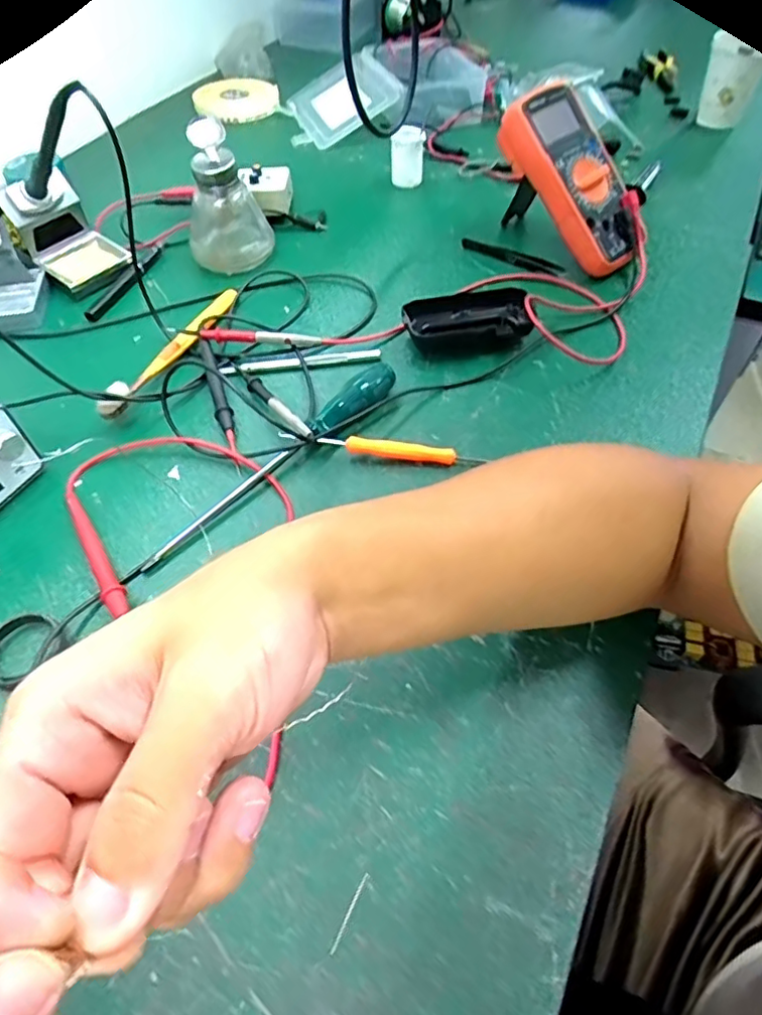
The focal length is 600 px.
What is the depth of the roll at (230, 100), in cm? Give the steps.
Opposite edges: (192, 100), (280, 100)
Real size ≈ 12.1 cm
Apparent size = 280 − 192 = 88 px
Distance from the camera = focal length × real size ÷ apparent size = 600 × 12.1 ÷ 88 = 82.5 cm
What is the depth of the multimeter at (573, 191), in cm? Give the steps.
Opposite edges: (512, 102), (601, 279)
Real size ≈ 18.6 cm
Apparent size = √((601 − 512)² + (279 − 102)²) = 198 px
Distance from the camera = focal length × real size ÷ apparent size = 600 × 18.6 ÷ 198 = 56.4 cm
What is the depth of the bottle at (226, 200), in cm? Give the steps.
Opposite edges: (188, 123), (257, 268)
Real size ≈ 15.3 cm
Apparent size = √((257 − 188)² + (268 − 123)²) = 161 px
Distance from the camera = focal length × real size ÷ apparent size = 600 × 15.3 ÷ 161 = 57.0 cm
